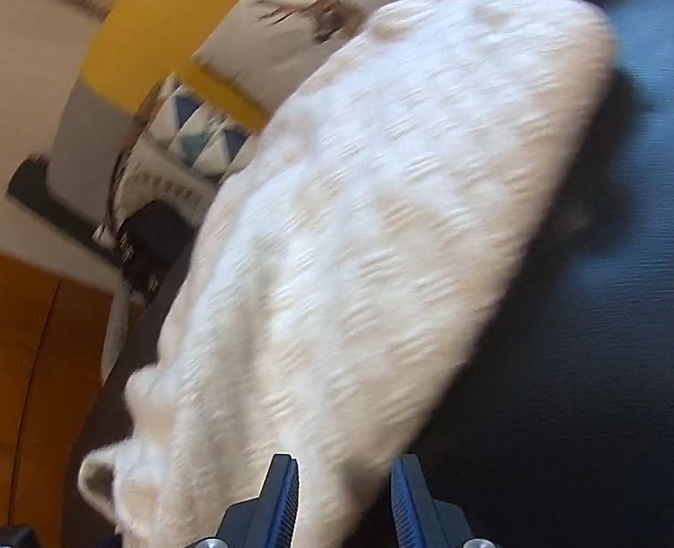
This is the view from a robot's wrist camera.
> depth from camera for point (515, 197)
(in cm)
15.9 centimetres
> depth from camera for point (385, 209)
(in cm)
19.3 centimetres
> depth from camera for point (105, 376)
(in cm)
87.5 centimetres
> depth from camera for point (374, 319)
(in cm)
17.3 centimetres
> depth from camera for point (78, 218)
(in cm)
110.4 centimetres
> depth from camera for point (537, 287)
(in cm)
15.5 centimetres
